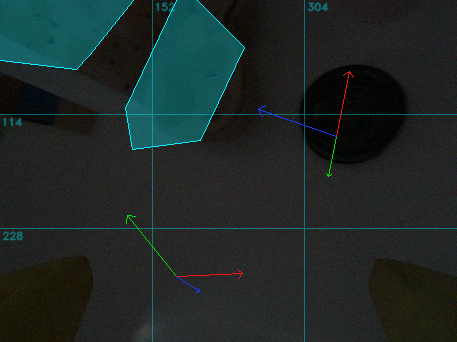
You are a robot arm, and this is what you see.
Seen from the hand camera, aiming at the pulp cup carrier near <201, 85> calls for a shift up.
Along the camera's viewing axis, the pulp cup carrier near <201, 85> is 320 mm out.
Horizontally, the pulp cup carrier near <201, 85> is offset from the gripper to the left.
